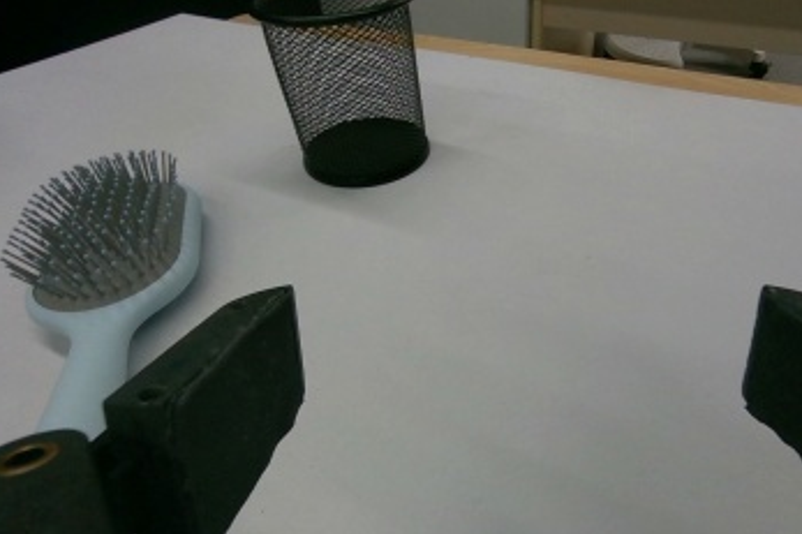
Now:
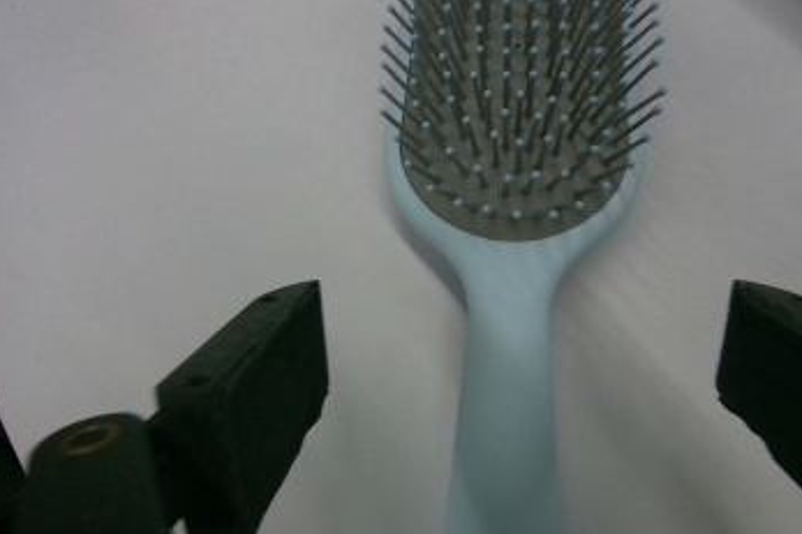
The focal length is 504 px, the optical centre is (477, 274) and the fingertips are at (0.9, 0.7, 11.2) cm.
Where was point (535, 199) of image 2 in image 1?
[114, 282]
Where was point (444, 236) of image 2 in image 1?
[57, 320]
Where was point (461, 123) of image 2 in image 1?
[62, 257]
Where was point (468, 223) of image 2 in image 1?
[71, 306]
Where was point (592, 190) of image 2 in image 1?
[151, 270]
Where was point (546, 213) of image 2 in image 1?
[122, 287]
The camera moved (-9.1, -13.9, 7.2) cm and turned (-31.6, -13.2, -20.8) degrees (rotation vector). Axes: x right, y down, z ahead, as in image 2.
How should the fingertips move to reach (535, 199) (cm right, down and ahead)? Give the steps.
In image 1: (114, 282)
Lens distortion: small
With the camera's turn undone = (114, 282) rotated by (31.6, 13.2, 20.8) degrees = (284, -131)
Shift in y = -131 − 199 = -330 px
Pixels from centre = -131 − 274 = -405 px
Depth = (focal length × move down − pixels from centre × move ahead) ÷ shift = (504 × (-13.9) − (-405) × 7.2) ÷ (-330) = (-7005.6 − (-2916)) ÷ (-330) = -4089.6 ÷ (-330) = 12.4 cm
Right of the camera = (x − centre x) × depth ÷ focal length = (535 − 477) × 12.4 ÷ 504 = 1.4 cm
Down from the camera = (y − centre y) × depth ÷ focal length = (199 − 274) × 12.4 ÷ 504 = -1.8 cm
Offset = (right, down, depth) − fingertips = (1.4, -1.8, 12.4) − (0.9, 0.7, 11.2) = (0.5, -2.5, 1.2) cm
Between the fingers? no
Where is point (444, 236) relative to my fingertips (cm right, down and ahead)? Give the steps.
In image 1: (57, 320)
Lens distortion: small
With the camera's turn undone = (57, 320) rotated by (31.6, 13.2, 20.8) degrees = (231, -101)
Shift in y = -101 − 236 = -337 px
Pixels from centre = -101 − 274 = -375 px
Depth = (focal length × move down − pixels from centre × move ahead) ÷ shift = (504 × (-13.9) − (-375) × 7.2) ÷ (-337) = (-7005.6 − (-2700)) ÷ (-337) = -4305.6 ÷ (-337) = 12.8 cm
Right of the camera = (x − centre x) × depth ÷ focal length = (444 − 477) × 12.8 ÷ 504 = -0.8 cm
Down from the camera = (y − centre y) × depth ÷ focal length = (236 − 274) × 12.8 ÷ 504 = -1.0 cm
Offset = (right, down, depth) − fingertips = (-0.8, -1.0, 12.8) − (0.9, 0.7, 11.2) = (-1.7, -1.7, 1.6) cm
Between the fingers? no
